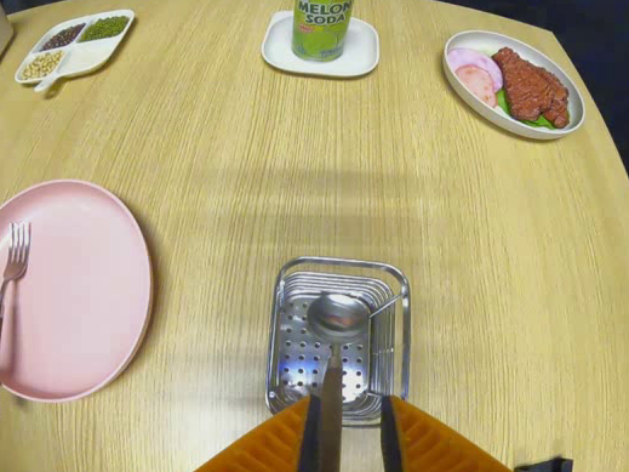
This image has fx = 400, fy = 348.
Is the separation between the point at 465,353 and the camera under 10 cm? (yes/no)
No
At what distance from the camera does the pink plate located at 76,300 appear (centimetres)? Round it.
28 cm
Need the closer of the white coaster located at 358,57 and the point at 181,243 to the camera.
The point at 181,243
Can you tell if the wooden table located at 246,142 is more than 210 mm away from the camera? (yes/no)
Yes
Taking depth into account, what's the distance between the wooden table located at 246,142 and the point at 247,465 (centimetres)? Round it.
32 cm
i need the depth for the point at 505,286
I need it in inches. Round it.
12 in
